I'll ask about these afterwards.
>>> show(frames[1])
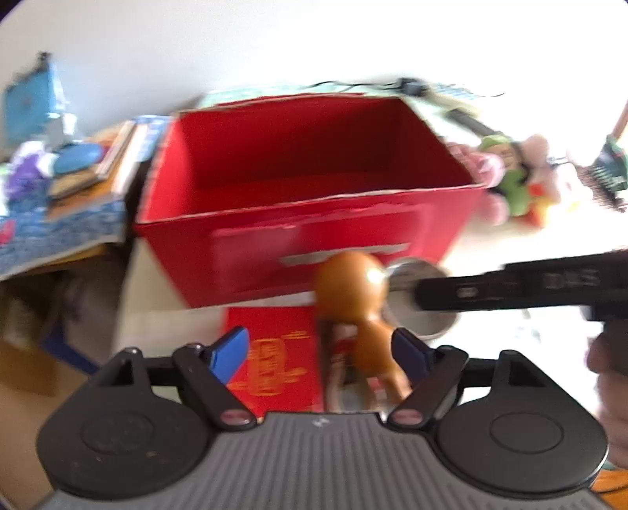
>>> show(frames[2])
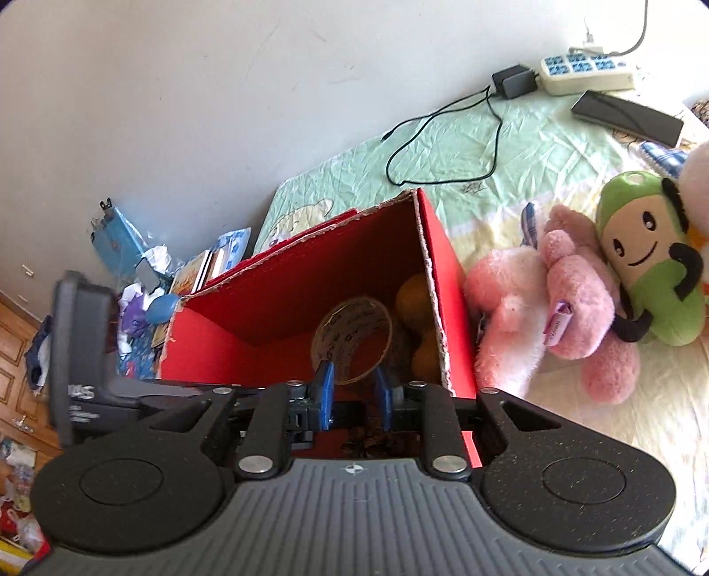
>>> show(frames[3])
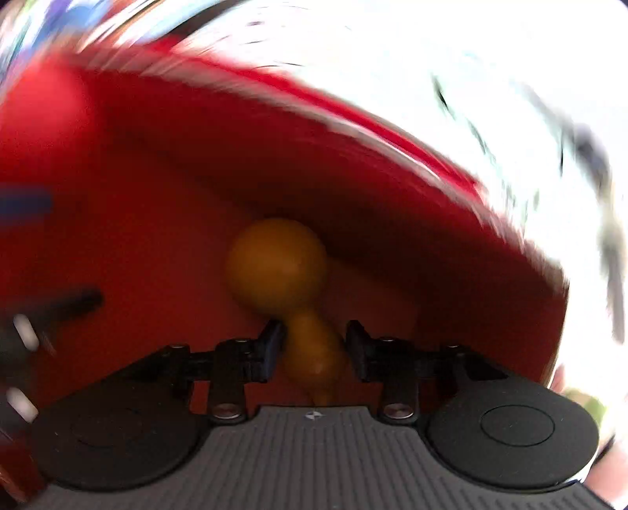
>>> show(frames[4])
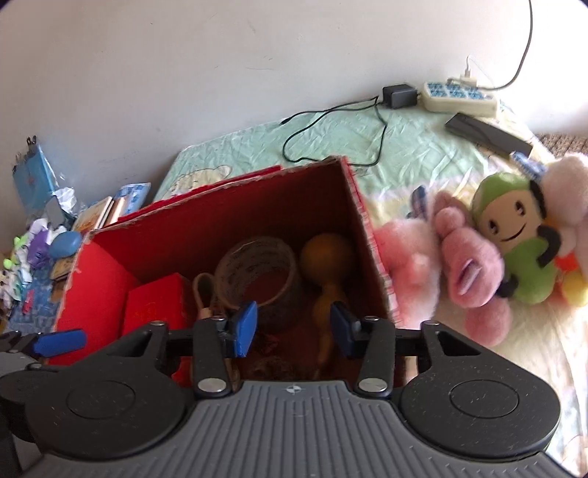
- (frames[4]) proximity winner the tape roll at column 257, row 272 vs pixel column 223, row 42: The tape roll at column 257, row 272
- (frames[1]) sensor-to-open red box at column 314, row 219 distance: 0.217m
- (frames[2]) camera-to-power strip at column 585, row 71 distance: 0.296m
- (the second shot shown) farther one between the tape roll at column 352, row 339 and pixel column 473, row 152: Pixel column 473, row 152
